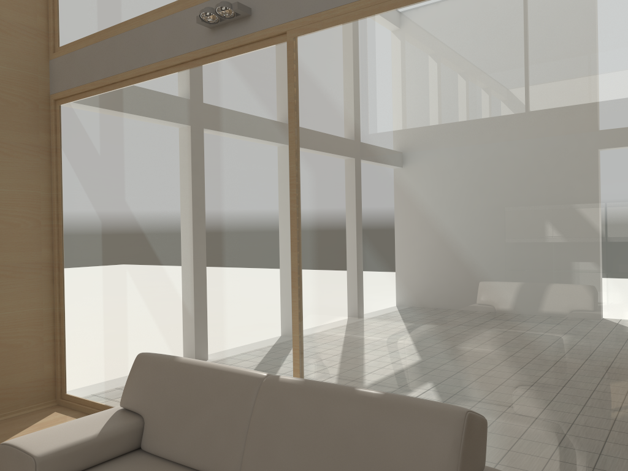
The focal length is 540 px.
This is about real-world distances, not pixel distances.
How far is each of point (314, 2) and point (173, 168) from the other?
1517 mm

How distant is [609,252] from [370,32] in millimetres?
1615

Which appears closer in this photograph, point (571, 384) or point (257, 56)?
point (571, 384)

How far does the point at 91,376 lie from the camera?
177 inches

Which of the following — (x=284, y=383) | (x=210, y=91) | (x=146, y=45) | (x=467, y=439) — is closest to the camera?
(x=467, y=439)

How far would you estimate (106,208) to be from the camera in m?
4.33

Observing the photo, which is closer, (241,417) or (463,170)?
(241,417)

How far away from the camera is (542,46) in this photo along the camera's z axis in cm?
240

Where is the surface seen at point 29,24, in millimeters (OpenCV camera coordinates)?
(-2408, -1784, 4607)

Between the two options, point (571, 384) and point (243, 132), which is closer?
point (571, 384)

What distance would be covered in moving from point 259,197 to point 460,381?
1.61 meters

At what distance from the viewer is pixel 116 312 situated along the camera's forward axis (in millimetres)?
4276

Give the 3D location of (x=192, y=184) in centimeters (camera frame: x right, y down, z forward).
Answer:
(-84, -35, 375)

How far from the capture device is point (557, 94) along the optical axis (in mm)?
2364

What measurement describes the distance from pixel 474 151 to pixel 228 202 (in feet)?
5.42

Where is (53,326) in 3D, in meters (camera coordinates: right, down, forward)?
(-2.27, 0.79, 4.74)

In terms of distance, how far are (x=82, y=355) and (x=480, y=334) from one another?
341 cm

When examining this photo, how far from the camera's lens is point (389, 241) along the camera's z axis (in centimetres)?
285

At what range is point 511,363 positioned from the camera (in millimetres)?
2493

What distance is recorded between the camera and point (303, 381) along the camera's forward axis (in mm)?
2224

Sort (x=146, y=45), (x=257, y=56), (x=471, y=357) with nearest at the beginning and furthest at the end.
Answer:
(x=471, y=357) < (x=257, y=56) < (x=146, y=45)

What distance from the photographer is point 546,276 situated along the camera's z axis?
2.40m

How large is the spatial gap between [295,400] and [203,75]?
7.84 ft
